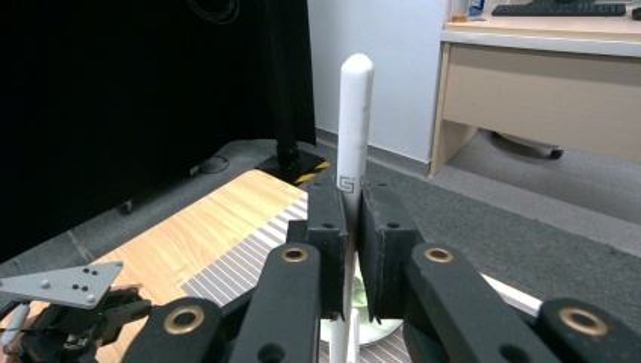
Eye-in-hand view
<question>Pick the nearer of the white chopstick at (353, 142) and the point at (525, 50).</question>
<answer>the white chopstick at (353, 142)</answer>
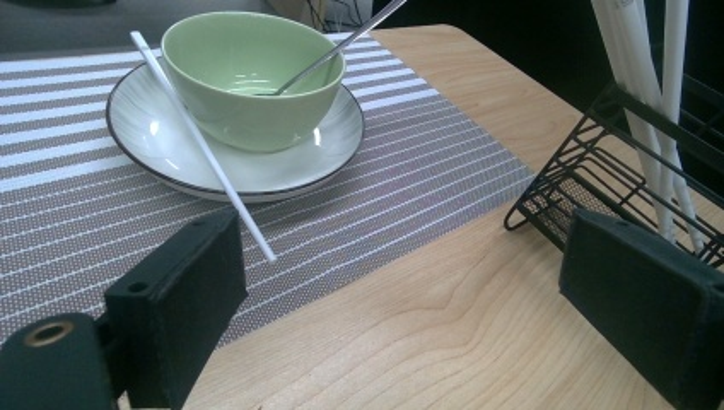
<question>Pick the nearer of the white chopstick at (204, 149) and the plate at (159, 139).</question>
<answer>the white chopstick</answer>
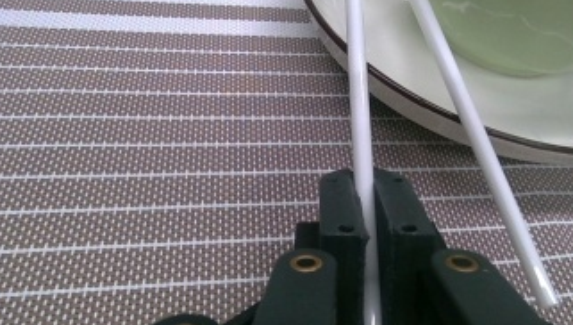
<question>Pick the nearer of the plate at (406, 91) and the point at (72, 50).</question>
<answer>the plate at (406, 91)</answer>
